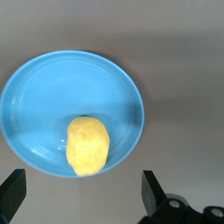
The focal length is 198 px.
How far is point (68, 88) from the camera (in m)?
0.27
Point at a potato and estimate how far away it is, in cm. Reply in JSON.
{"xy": [87, 145], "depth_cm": 26.3}
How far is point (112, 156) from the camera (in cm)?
30.7
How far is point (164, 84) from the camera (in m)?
0.28
